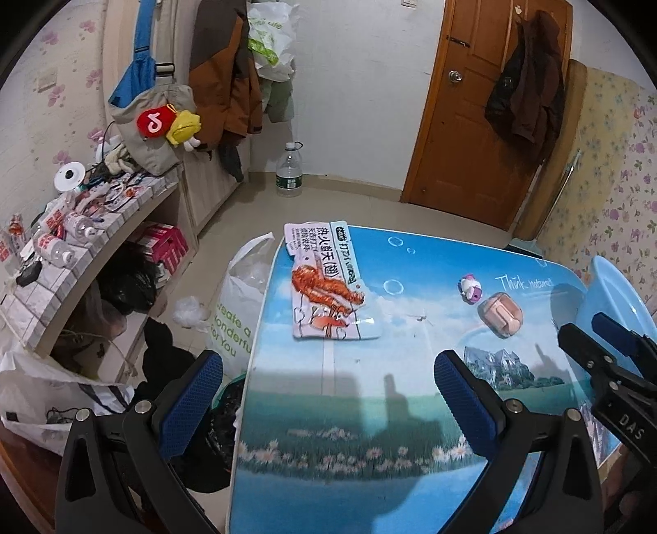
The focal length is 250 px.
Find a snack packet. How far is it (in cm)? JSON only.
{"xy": [331, 299], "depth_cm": 21.1}
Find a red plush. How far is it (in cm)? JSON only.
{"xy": [154, 123], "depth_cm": 50.3}
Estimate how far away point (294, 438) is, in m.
0.138
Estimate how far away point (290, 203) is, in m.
1.377
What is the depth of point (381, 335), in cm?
20.4
